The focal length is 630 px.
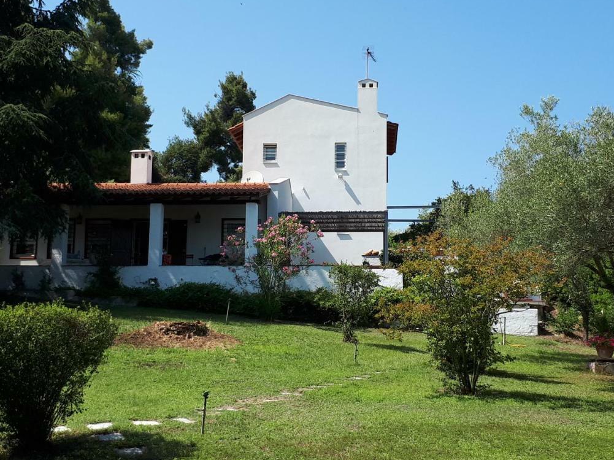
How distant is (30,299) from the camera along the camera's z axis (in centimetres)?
2042

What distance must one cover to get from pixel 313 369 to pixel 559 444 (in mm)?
6450

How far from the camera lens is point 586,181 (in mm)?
11951

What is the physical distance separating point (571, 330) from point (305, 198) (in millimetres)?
11358

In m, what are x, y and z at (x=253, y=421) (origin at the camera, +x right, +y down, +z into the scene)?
(-0.71, 2.51, 8.27)

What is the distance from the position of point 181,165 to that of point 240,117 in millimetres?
5138

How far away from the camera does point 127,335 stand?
579 inches

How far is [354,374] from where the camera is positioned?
1286cm

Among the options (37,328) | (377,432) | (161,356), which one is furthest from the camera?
(161,356)

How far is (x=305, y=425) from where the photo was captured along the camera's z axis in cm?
806

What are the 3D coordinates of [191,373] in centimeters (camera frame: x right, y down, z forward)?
(-218, 272, 1192)

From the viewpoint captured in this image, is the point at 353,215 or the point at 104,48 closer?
the point at 353,215

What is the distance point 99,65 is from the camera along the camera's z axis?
32.7 meters

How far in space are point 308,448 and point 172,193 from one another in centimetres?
1728

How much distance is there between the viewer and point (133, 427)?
771 cm

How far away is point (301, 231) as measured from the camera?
2100 cm

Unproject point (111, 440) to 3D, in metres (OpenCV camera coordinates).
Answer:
(-2.22, 2.38, 7.14)

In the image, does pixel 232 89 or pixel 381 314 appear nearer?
pixel 381 314

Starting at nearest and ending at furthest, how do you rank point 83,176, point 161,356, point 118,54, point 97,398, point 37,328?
point 37,328
point 97,398
point 161,356
point 83,176
point 118,54

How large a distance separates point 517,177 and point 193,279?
1186 centimetres

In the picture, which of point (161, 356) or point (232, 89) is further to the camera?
point (232, 89)

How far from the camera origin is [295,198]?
85.3 feet

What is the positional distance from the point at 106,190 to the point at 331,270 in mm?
10053
